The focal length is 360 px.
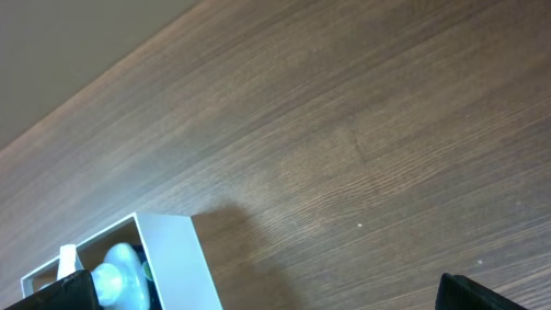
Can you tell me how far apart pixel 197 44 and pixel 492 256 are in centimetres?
45.5

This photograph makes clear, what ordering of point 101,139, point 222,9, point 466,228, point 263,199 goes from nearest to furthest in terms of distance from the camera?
point 466,228
point 263,199
point 222,9
point 101,139

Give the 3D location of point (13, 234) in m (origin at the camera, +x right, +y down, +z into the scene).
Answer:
(-0.436, 0.133, 0.585)

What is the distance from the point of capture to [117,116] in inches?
21.73

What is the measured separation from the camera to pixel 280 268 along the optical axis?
1.349 feet

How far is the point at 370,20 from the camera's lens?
0.434 metres

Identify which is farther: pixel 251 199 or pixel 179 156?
pixel 179 156

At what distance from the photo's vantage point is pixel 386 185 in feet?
1.272

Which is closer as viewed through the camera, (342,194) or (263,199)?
(342,194)

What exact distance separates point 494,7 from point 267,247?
369 millimetres

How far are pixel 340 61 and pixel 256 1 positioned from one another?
16.0 centimetres

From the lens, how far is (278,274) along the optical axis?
41.0 centimetres

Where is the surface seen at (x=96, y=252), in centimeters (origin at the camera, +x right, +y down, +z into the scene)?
(-21.6, 11.8, 42.6)

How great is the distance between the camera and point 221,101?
0.488m

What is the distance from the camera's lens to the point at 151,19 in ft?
1.742

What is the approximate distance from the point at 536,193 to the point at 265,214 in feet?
0.920

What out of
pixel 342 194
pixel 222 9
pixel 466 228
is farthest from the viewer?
pixel 222 9

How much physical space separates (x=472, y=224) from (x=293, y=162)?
0.202m

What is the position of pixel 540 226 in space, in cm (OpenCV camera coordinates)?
(24.9, 6.7, 33.0)

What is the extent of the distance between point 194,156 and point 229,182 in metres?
0.068

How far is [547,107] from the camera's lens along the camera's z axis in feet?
1.140

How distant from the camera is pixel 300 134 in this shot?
1.430ft

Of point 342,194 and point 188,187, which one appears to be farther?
point 188,187
